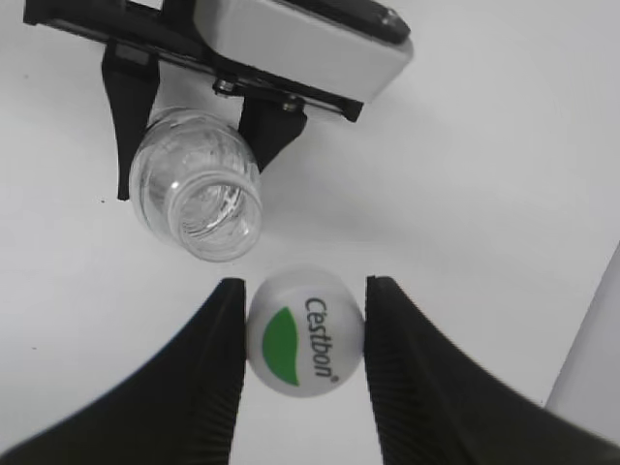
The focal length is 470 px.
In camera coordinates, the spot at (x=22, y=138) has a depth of 0.288 m.
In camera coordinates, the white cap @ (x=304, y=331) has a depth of 0.117 m.
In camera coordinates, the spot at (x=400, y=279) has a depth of 0.364 m.
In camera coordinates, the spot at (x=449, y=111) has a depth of 0.353 m.
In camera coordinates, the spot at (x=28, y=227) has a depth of 0.296 m.
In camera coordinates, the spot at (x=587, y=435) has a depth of 0.061 m.
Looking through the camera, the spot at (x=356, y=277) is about 0.355 m away.
